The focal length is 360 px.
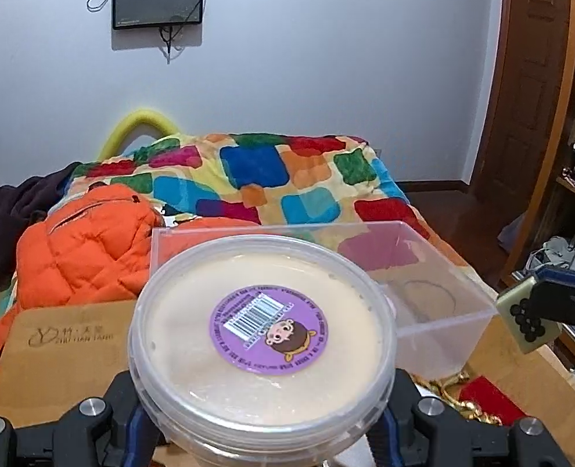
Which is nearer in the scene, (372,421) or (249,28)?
(372,421)

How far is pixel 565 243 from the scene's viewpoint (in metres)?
1.336

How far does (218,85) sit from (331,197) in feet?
3.562

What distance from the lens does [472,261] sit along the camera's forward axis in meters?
1.641

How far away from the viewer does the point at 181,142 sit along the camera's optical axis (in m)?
0.991

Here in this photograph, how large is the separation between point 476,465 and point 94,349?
0.290 metres

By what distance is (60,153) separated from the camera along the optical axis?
145.3cm

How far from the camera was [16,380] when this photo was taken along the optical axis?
8.20 inches

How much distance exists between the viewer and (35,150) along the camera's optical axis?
4.556 feet

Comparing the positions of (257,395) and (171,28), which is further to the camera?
(171,28)

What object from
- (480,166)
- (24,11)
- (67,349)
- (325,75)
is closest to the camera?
(67,349)

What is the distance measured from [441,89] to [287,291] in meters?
2.355

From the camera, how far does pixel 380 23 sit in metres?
1.665

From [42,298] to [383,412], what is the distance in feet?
1.339

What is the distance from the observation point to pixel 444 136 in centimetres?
221.7

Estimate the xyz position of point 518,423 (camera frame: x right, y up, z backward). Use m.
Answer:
(0.058, -0.046, -0.065)

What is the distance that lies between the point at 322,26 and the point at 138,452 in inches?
74.33

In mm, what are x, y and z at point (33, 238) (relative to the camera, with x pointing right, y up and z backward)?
(-356, -4, -410)

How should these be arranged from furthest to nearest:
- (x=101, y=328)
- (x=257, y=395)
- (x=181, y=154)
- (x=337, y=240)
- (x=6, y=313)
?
(x=181, y=154) > (x=6, y=313) > (x=337, y=240) > (x=101, y=328) > (x=257, y=395)

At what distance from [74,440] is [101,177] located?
875 mm

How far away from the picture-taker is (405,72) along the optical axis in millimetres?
1869

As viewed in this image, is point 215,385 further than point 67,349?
No

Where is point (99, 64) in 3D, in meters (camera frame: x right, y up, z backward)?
(-0.837, 0.780, -1.329)
